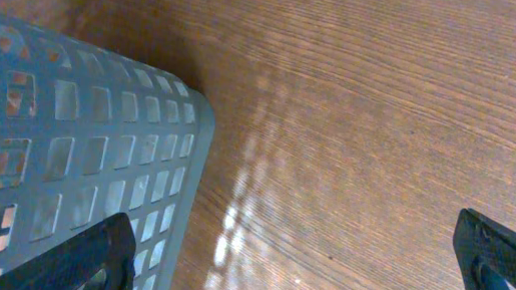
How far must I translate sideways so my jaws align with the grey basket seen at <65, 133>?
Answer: left by 0.129 m
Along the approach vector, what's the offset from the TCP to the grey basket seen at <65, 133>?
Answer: 0.087 m
